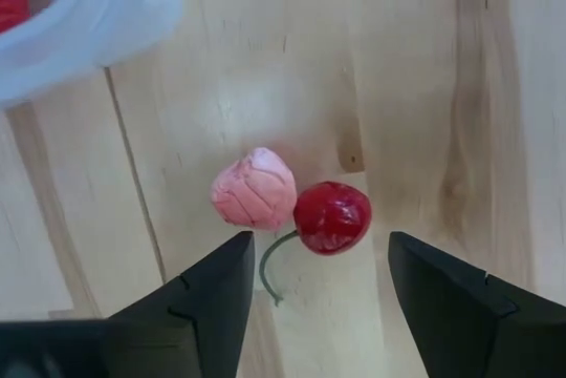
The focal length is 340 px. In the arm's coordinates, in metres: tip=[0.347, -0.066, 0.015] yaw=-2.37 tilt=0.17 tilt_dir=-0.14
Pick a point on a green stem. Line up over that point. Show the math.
Green stem: pixel (268, 252)
Where the gripper would land: (331, 242)
Gap right in the picture: about -0.025 m
Gap up in the picture: about -0.012 m
Picture right, in the arm's axes = (cos(yaw), sin(yaw)) = (cos(-2.37), sin(-2.37)) = (-0.717, -0.697)
Picture up, in the arm's axes = (-sin(yaw), cos(yaw)) = (0.697, -0.717)
Move = gap right * picture right + gap up * picture up = -0.025 * (-0.717, -0.697) + (-0.012) * (0.697, -0.717) = (0.010, 0.026) m
New position = tip + move = (0.347, -0.066) + (0.010, 0.026) = (0.357, -0.040) m
Length of the move = sqrt(0.010^2 + 0.026^2) = 0.028 m
Lined up before moving (within 0.02 m)? 0.028 >= 0.02, so no
